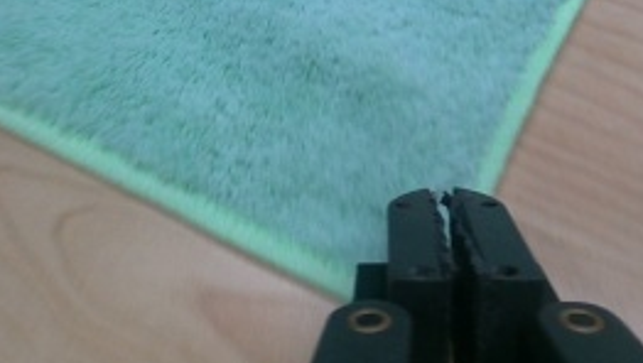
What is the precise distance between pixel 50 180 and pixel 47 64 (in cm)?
4.2

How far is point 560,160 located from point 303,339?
74 millimetres

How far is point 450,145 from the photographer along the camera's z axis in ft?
0.43

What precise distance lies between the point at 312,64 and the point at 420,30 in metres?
0.03

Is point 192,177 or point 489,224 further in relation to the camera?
point 192,177

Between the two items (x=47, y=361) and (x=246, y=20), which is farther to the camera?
(x=246, y=20)

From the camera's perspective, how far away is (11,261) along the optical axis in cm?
12.9

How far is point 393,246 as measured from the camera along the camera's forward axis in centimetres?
8.1

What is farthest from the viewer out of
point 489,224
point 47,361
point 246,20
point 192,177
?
point 246,20

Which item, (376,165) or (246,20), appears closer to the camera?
(376,165)

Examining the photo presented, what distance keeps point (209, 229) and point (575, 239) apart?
0.08 m

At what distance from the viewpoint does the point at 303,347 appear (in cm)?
10.8

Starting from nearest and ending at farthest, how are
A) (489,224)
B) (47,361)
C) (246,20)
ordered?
(489,224) → (47,361) → (246,20)

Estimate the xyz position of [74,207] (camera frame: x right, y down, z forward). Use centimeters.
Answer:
(-5.8, 0.6, 13.5)

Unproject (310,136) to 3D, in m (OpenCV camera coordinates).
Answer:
(-0.002, -0.011, 0.139)

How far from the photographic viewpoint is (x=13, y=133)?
151 mm

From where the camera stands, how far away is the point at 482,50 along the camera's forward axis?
148 mm

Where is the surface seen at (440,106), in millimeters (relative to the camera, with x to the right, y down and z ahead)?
(32, -20, 139)

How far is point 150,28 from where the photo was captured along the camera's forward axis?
0.552 feet

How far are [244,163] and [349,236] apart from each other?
3.4 centimetres

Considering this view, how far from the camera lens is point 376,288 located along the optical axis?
8.2 centimetres

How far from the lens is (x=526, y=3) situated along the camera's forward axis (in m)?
0.16
